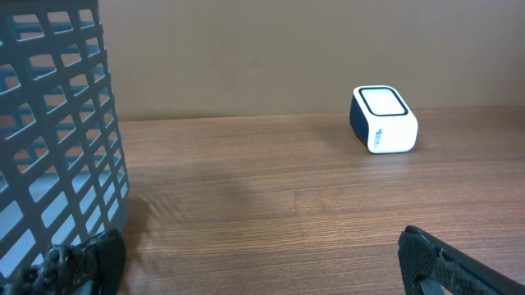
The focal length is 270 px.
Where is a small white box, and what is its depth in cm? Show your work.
Pixel: (383, 122)
Edge pixels: (349, 119), (416, 119)
Span in pixels = 416 - 349 = 67 px
Physical span ~ 12.0 cm
Depth = focal length * physical span / span in pixels = 270 * 12.0 / 67 = 48.4 cm
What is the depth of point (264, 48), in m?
0.562
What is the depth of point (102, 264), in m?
0.082
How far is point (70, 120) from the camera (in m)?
0.228
